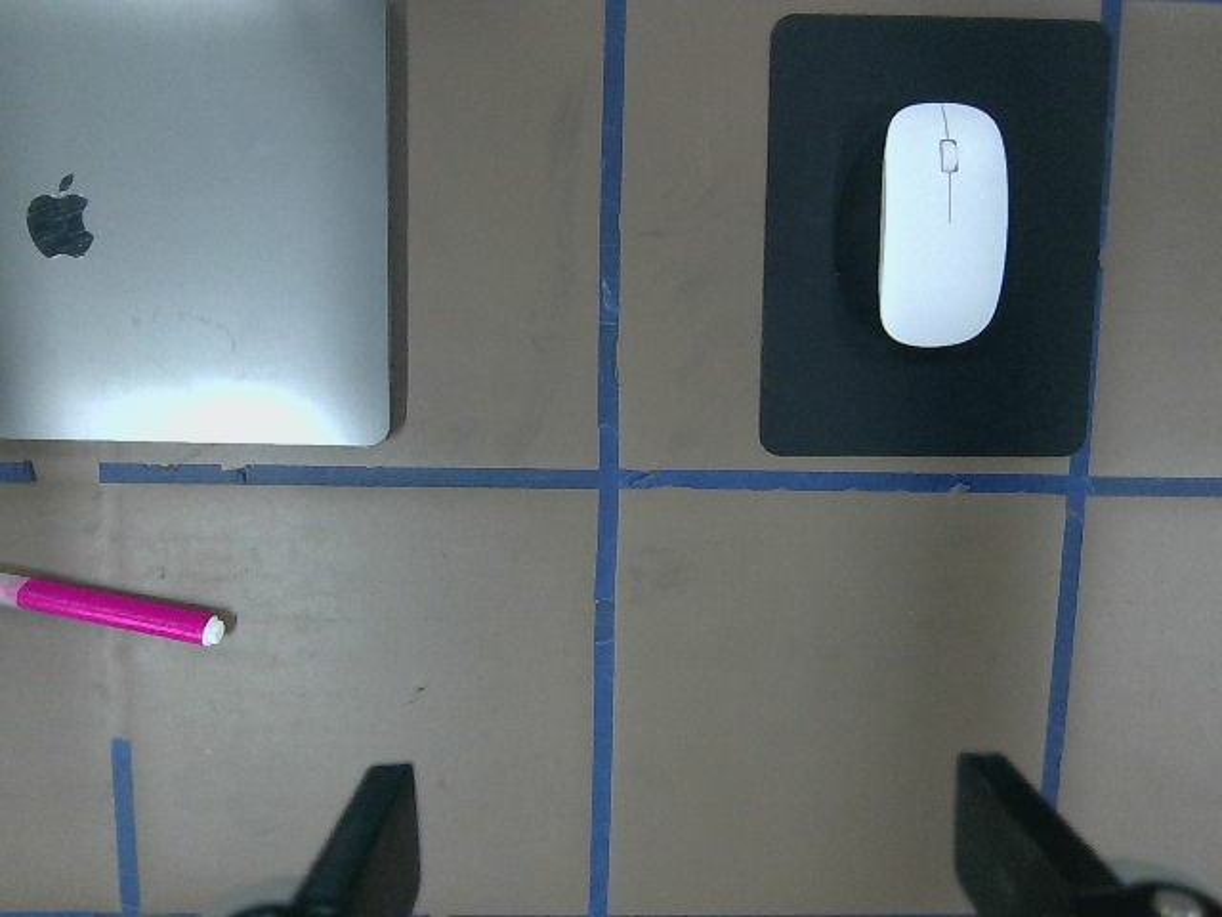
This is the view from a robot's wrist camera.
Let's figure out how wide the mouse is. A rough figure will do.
58 mm
